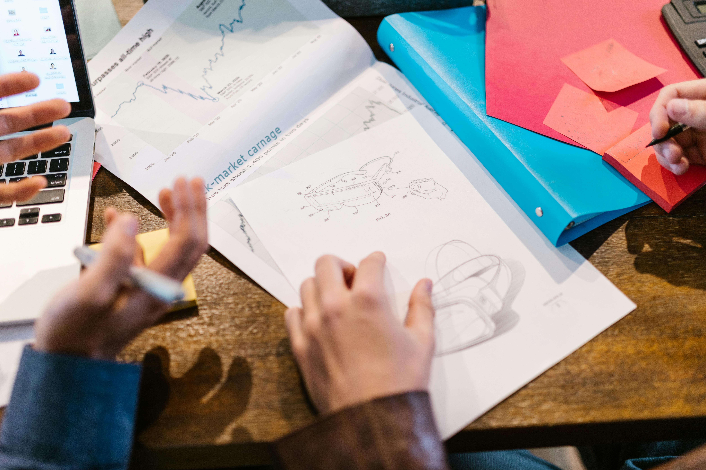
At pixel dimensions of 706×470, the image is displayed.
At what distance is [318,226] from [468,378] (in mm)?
235

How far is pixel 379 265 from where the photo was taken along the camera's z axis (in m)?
0.45

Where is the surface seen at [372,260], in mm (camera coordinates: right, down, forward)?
(20, 27, 453)

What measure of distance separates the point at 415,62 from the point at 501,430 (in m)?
0.49

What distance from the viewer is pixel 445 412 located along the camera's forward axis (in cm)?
40

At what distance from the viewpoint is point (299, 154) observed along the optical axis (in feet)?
1.90

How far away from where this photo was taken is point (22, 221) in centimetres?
48

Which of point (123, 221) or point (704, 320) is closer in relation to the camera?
point (123, 221)

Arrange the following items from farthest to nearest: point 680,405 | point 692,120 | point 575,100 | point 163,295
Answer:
point 575,100 > point 692,120 > point 680,405 > point 163,295

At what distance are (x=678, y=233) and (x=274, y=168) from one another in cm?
51

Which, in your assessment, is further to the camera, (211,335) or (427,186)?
(427,186)

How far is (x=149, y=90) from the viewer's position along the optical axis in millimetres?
626

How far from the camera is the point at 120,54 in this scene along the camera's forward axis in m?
0.64

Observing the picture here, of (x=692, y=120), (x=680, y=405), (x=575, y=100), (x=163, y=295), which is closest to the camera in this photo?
(x=163, y=295)

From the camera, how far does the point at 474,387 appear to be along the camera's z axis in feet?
1.36

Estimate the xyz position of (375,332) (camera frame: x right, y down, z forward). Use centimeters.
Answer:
(2, 9, 38)

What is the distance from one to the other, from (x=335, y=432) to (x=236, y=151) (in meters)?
0.39

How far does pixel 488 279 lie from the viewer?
48 centimetres

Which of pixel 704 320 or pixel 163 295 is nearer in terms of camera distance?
pixel 163 295

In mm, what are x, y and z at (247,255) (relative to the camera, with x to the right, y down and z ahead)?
(-122, 23, 497)

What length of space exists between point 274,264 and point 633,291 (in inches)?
15.7

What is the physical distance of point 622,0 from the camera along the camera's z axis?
0.69m

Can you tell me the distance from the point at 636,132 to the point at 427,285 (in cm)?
35
